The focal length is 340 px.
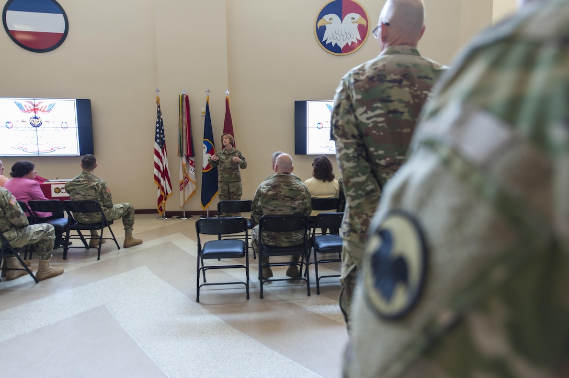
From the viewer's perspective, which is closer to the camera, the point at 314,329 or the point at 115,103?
the point at 314,329

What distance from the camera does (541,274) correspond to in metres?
0.28

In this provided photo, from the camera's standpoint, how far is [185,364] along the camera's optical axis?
2.09 m

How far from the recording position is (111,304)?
2943 mm

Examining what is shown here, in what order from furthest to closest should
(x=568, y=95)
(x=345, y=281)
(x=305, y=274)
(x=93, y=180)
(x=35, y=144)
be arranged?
(x=35, y=144)
(x=93, y=180)
(x=305, y=274)
(x=345, y=281)
(x=568, y=95)

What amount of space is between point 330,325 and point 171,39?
6.03 meters

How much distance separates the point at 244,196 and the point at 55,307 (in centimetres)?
432

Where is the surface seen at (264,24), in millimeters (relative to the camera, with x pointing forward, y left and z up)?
(6652, 400, 3275)

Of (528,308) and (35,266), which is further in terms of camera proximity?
(35,266)

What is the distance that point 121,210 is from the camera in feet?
15.0

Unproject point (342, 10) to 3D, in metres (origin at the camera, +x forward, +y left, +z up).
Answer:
(6.68, -1.15, 3.57)

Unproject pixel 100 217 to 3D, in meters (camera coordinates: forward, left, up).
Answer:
(4.29, 2.36, -0.37)

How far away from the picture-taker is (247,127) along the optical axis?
270 inches

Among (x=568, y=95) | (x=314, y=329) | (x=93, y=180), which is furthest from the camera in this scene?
(x=93, y=180)

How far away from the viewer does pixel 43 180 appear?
5363mm

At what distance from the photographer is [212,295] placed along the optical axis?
3.12m

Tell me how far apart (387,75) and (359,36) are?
20.5ft

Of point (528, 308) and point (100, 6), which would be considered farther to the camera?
point (100, 6)

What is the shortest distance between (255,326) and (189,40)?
572 cm

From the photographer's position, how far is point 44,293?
320 centimetres

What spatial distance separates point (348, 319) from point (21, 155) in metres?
7.17

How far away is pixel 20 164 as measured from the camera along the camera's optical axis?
4.18m

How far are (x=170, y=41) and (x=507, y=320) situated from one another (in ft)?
23.6
